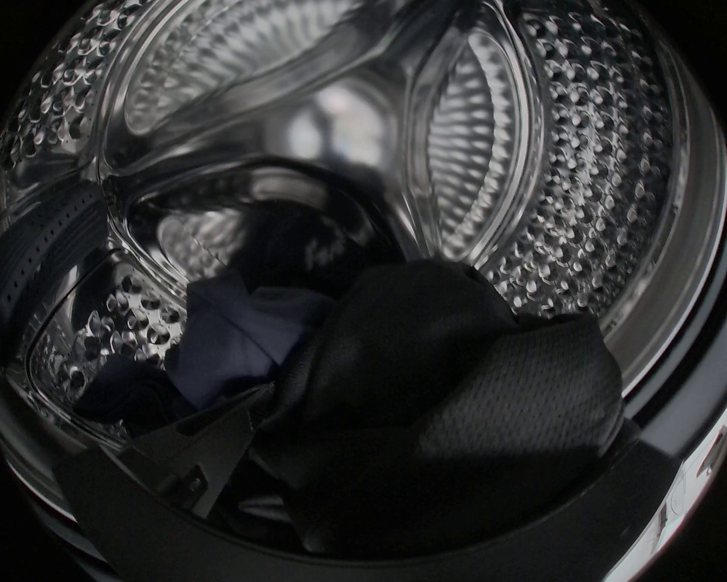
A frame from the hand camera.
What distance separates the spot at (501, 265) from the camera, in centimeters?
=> 23.6 cm
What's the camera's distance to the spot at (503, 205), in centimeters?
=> 22.1 cm
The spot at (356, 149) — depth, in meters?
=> 0.134 m
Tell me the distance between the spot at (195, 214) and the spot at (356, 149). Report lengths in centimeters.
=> 15.8 cm
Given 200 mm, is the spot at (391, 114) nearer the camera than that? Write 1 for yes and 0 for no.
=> 1
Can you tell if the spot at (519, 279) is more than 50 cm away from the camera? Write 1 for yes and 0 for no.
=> 0
